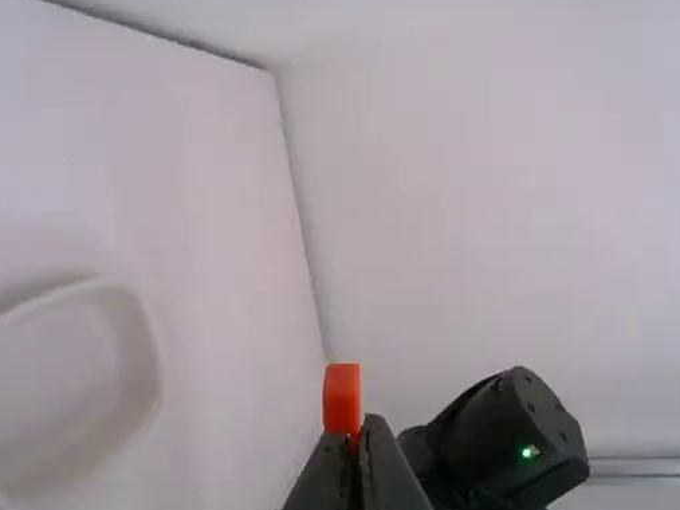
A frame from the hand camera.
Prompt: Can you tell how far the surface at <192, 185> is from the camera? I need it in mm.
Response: 671 millimetres

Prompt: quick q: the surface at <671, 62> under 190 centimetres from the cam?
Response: yep

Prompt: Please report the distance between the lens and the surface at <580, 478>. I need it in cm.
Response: 28.3 centimetres

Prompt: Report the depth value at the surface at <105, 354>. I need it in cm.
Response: 48.9 centimetres

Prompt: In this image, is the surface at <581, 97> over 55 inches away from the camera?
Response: nope

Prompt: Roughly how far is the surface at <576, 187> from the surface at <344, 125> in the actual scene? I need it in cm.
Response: 41.5 centimetres

